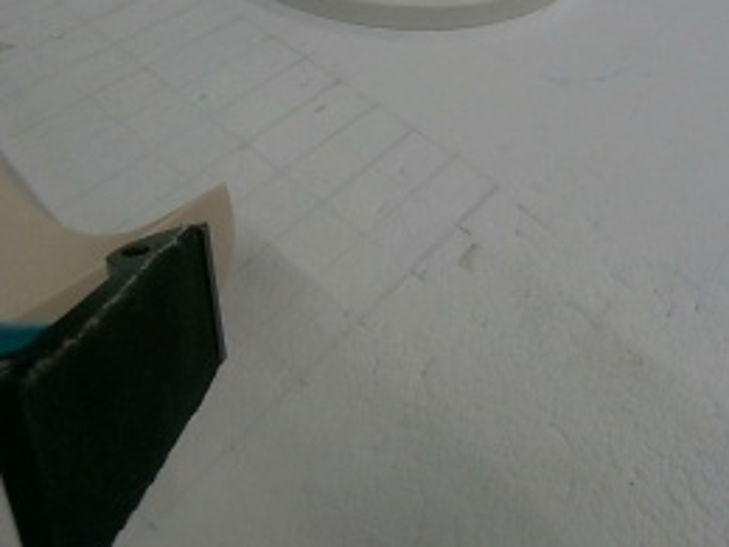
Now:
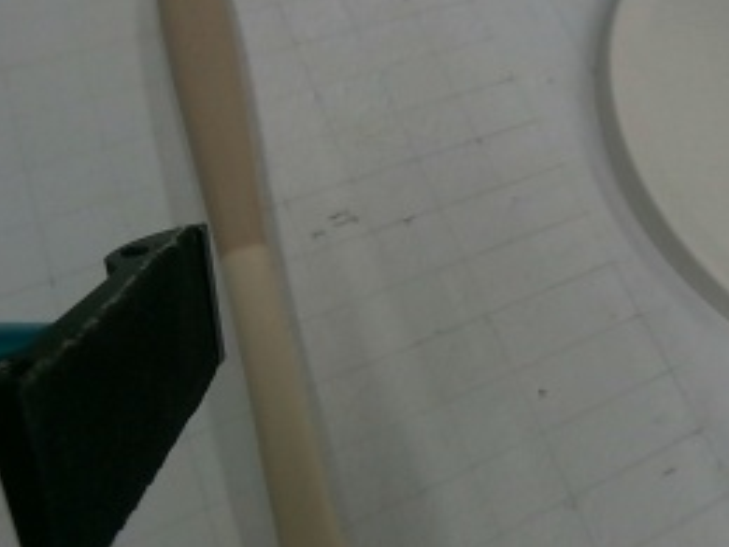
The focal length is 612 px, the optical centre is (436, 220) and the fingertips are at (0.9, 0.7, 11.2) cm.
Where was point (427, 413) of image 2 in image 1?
[106, 131]
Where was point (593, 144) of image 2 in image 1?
out of view
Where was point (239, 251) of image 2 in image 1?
out of view
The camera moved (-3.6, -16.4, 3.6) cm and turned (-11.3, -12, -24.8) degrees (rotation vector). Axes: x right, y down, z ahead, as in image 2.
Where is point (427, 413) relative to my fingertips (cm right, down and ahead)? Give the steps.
Match in image 1: (106, 131)
Lens distortion: small
Corrected for the turn = (106, 131) rotated by (11.3, 12, 24.8) degrees = (328, -87)
Disparity in y = -87 - 413 = -500 px
Pixels from centre = -87 - 220 = -307 px
Depth = (focal length * move down - pixels from centre * move ahead) / disparity = (612 * (-16.4) - (-307) * 3.6) / (-500) = (-10036.8 - (-1105.2)) / (-500) = -8931.6 / (-500) = 17.9 cm
Right of the camera = (x - centre x) * depth / focal length = (427 - 436) * 17.9 / 612 = -0.3 cm
Down from the camera = (y - centre y) * depth / focal length = (413 - 220) * 17.9 / 612 = 5.6 cm
From the fingertips = (right, down, depth) - fingertips = (-0.3, 5.6, 17.9) - (0.9, 0.7, 11.2) = (-1.2, 4.9, 6.7) cm
If I closed now, would that point be between the fingertips? no
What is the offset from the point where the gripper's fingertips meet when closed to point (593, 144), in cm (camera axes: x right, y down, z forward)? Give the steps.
Match in image 1: out of view, so can't triangulate
Depth by eye ≈ 22.3 cm
Right of the camera = (x - centre x) * depth / focal length = (593 - 436) * 22.3 / 612 = 5.7 cm
Down from the camera = (y - centre y) * depth / focal length = (144 - 220) * 22.3 / 612 = -2.8 cm
From the fingertips = (right, down, depth) - fingertips = (5.7, -2.8, 22.3) - (0.9, 0.7, 11.2) = (4.8, -3.5, 11.1) cm
If I closed now, would that point be between the fingertips? no
